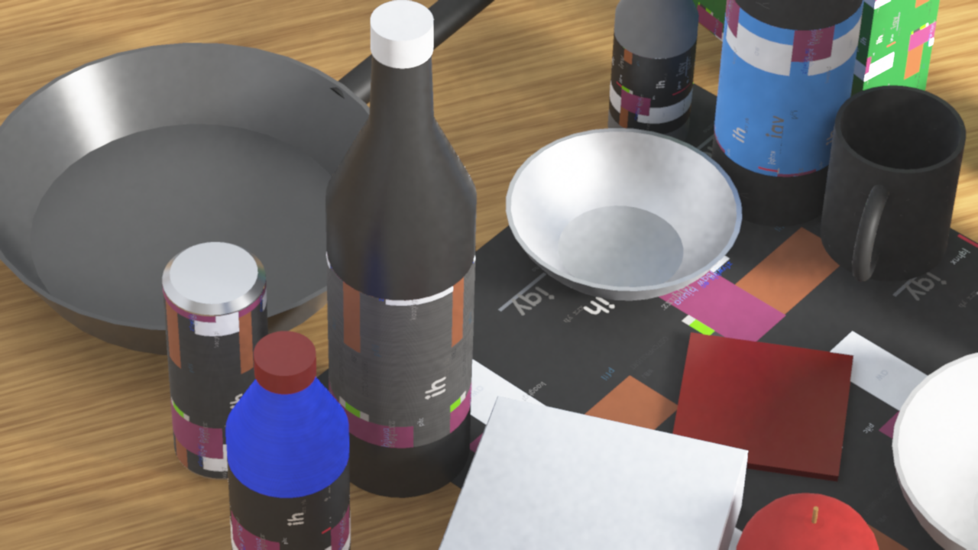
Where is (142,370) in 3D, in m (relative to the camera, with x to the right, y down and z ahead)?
(-0.192, 0.053, 1.727)

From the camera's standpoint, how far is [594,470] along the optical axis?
5.315 ft

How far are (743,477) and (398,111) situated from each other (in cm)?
29.5

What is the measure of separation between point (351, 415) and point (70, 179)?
293 millimetres

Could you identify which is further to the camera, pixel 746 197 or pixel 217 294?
pixel 746 197

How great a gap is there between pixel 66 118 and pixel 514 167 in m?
0.266

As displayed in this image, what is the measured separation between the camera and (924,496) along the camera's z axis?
1.650 m

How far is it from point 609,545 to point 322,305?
0.853 feet

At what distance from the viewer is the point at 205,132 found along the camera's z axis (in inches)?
73.29

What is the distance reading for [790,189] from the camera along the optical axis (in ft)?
5.903

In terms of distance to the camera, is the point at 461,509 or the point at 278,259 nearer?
the point at 461,509

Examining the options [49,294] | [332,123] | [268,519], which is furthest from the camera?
[332,123]

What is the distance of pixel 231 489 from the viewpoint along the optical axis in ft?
5.077

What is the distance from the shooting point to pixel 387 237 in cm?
153.2

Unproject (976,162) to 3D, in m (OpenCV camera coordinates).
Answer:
(0.292, -0.068, 1.864)

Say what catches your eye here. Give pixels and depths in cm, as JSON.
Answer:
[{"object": "tile", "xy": [767, 403], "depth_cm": 171.3}, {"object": "pan", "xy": [179, 176], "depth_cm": 183.4}]

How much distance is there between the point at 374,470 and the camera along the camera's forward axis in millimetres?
1653

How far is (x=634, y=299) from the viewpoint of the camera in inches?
68.86
